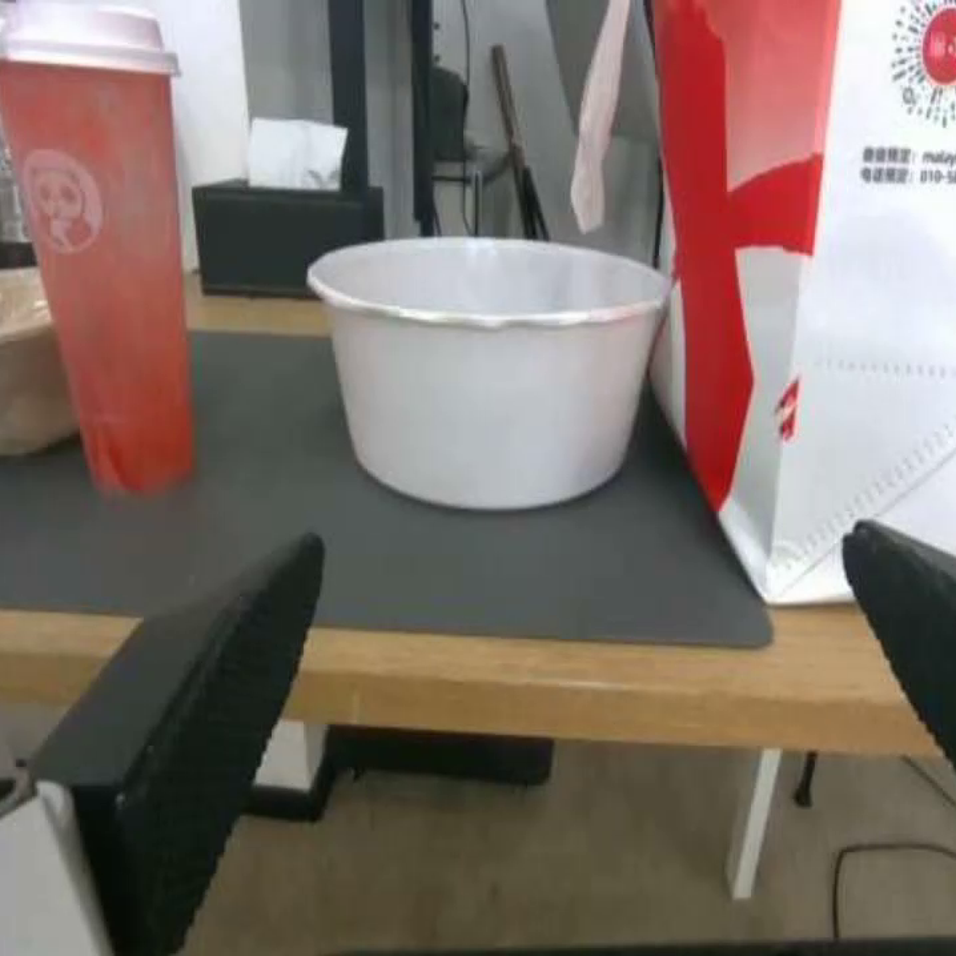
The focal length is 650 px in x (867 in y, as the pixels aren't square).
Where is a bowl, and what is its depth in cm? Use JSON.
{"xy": [494, 372], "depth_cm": 33.6}
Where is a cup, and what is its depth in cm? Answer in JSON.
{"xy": [103, 253], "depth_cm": 33.0}
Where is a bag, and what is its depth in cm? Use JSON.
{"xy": [955, 293], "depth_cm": 27.4}
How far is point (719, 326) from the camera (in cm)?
32.2
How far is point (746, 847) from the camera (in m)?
1.159
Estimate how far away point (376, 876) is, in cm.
116.7
